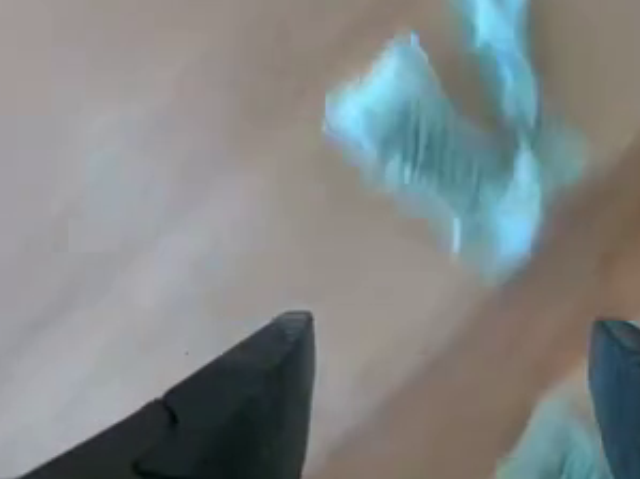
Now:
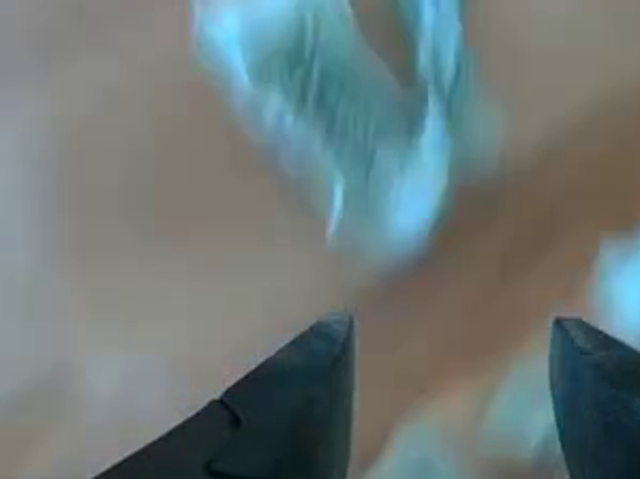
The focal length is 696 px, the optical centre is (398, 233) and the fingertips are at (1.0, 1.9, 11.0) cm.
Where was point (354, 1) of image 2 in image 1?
[442, 77]
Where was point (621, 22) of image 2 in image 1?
out of view
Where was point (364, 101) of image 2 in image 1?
[465, 153]
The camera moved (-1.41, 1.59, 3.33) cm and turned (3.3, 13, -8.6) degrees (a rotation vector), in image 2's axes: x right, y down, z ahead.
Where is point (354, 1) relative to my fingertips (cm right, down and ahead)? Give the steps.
In image 1: (442, 77)
Lens distortion: small
With the camera's turn undone = (442, 77) rotated by (-3.3, -13, 8.6) degrees = (304, 114)
Shift in y = 114 - 1 = 113 px
Pixels from centre = 114 - 233 = -119 px
Depth = (focal length * move down - pixels from centre * move ahead) / shift = (696 * 1.59 - (-119) * 3.33) / 113 = (1106.64 - (-396.27)) / 113 = 1502.91 / 113 = 13.3 cm
Right of the camera = (x - centre x) * depth / focal length = (354 - 398) * 13.3 / 696 = -0.8 cm
Down from the camera = (y - centre y) * depth / focal length = (1 - 233) * 13.3 / 696 = -4.4 cm
Offset = (right, down, depth) - fingertips = (-0.8, -4.4, 13.3) - (1.0, 1.9, 11.0) = (-1.8, -6.3, 2.3) cm
Would the fingertips close on that exact spot? no
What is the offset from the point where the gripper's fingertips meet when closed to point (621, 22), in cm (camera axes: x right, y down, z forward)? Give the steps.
In image 1: out of view, so can't triangulate
Estimated depth ≈ 14.9 cm
Right of the camera = (x - centre x) * depth / focal length = (621 - 398) * 14.9 / 696 = 4.8 cm
Down from the camera = (y - centre y) * depth / focal length = (22 - 233) * 14.9 / 696 = -4.5 cm
Offset = (right, down, depth) - fingertips = (4.8, -4.5, 14.9) - (1.0, 1.9, 11.0) = (3.8, -6.4, 3.9) cm
Would the fingertips close on that exact spot? no
